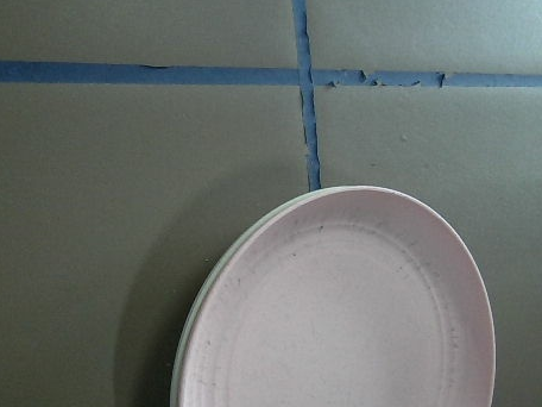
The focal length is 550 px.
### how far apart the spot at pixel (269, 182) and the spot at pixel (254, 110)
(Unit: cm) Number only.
4.3

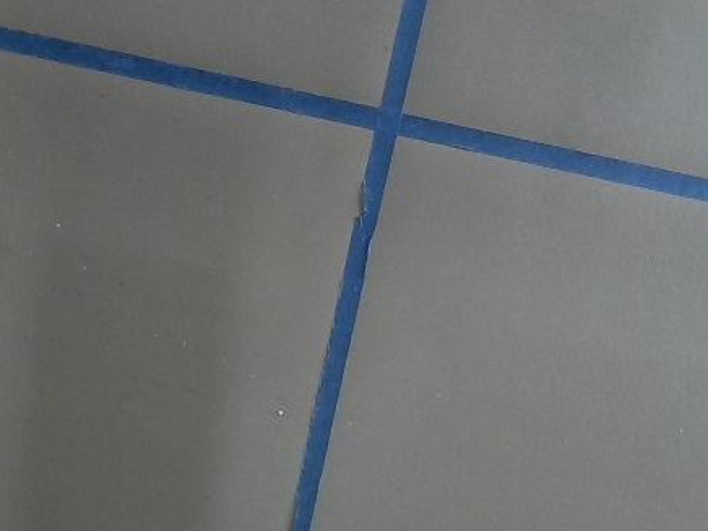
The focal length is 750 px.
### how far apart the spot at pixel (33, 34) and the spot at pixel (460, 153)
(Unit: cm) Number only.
19.4

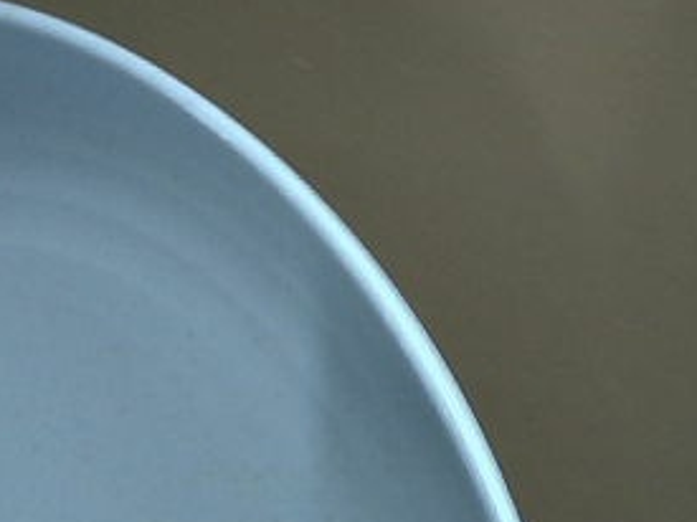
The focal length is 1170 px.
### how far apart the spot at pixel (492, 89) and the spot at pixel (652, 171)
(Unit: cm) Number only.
3.3

